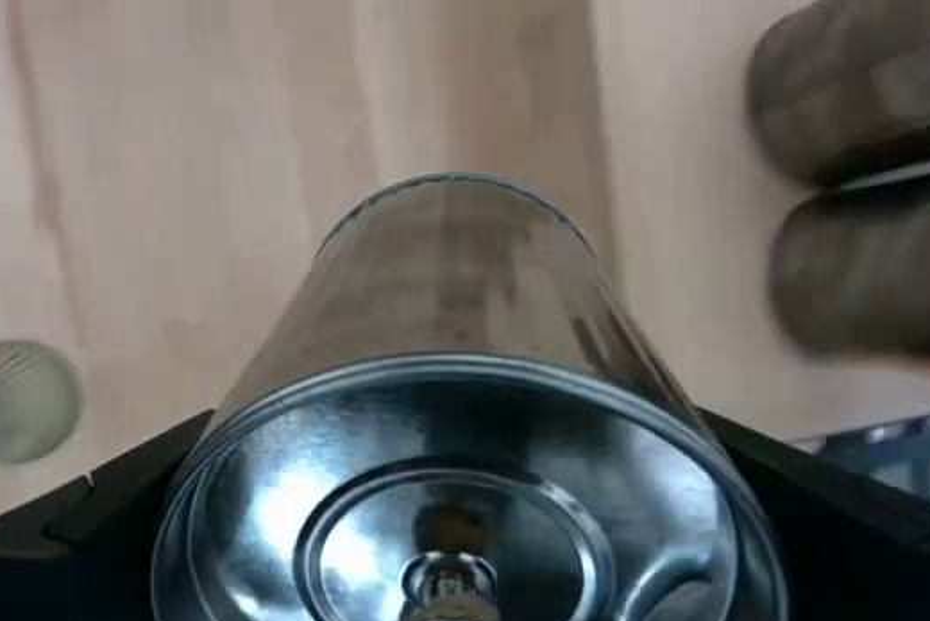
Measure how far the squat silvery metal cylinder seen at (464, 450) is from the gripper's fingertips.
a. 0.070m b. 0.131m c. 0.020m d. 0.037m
d
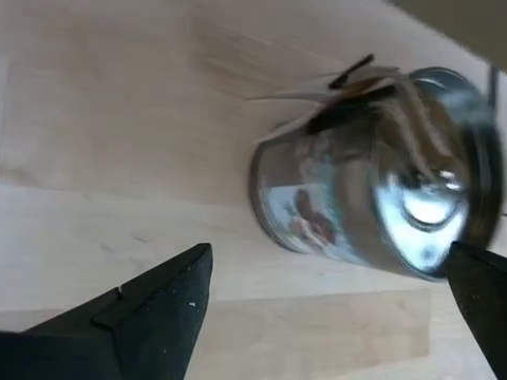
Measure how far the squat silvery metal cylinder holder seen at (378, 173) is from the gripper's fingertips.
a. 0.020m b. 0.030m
b
